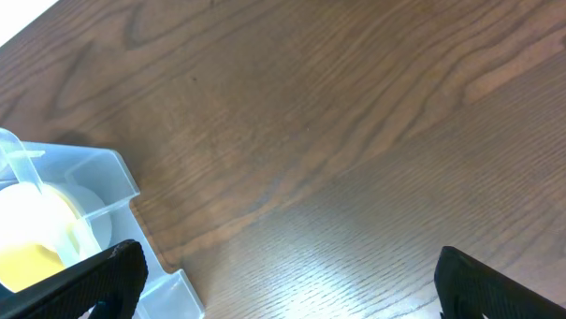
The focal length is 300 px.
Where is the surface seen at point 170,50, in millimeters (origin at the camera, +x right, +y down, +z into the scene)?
(-127, -124, 344)

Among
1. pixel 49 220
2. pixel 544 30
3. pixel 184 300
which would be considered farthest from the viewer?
pixel 184 300

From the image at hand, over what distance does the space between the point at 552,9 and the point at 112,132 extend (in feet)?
1.569

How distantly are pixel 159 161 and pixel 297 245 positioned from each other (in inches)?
7.36

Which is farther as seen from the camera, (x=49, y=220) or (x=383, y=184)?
(x=383, y=184)

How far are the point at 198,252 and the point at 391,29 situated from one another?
0.323m

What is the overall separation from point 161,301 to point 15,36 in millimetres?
371

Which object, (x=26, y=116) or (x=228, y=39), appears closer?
(x=228, y=39)

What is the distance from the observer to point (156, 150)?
13.99 inches

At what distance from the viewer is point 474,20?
0.293m

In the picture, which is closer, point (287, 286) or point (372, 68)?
point (372, 68)

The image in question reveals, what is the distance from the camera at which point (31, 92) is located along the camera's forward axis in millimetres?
376

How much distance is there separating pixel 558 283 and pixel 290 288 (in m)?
0.271

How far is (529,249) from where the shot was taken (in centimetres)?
30.0

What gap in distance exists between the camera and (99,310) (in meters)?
0.083

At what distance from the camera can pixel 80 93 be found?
36.5cm

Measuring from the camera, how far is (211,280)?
1.170 feet

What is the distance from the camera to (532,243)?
0.981ft

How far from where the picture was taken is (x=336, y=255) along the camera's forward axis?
33.1 cm

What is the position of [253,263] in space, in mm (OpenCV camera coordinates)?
(-34, 118, 347)

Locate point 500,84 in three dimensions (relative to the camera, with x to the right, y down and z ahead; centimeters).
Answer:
(21.4, -7.4, 29.3)

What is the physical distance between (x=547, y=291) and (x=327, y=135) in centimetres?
27.1

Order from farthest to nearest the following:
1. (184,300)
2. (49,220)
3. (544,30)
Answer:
(184,300) → (544,30) → (49,220)
